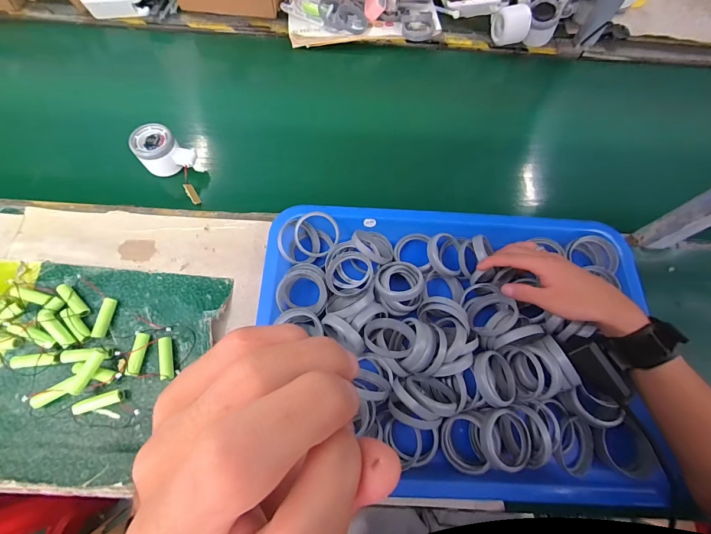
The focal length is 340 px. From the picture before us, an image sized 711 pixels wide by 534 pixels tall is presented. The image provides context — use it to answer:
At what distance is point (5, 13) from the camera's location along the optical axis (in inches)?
26.19

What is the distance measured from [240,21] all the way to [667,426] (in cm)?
89.9

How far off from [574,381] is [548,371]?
0.027m

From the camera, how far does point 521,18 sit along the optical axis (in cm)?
62.0

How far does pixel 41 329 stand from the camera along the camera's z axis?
40.0 cm

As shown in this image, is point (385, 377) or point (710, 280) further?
point (710, 280)

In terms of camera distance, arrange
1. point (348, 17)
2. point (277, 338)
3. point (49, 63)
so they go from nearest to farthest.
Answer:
1. point (277, 338)
2. point (348, 17)
3. point (49, 63)

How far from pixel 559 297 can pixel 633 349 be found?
82 millimetres

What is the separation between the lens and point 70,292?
42.5cm

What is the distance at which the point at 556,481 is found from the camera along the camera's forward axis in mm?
351

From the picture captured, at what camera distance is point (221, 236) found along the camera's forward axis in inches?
18.50

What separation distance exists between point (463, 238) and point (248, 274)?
0.293m

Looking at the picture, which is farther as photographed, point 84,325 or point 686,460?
point 84,325

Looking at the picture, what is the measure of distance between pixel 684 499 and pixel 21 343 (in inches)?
29.38

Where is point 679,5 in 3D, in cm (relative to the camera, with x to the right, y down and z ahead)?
(73.0, -58.7, 75.3)

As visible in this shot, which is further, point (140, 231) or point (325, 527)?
point (140, 231)

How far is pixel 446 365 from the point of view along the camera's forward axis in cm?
36.3

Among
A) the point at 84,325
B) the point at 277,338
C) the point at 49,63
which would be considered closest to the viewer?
the point at 277,338

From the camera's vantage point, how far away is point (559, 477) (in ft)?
1.153

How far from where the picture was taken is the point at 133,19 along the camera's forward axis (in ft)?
2.159

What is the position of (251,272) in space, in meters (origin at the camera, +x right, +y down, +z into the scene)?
(-0.140, 0.008, 0.453)

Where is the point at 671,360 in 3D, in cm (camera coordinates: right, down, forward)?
(29.9, 8.8, 31.7)

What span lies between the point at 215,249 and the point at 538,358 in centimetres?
42.1
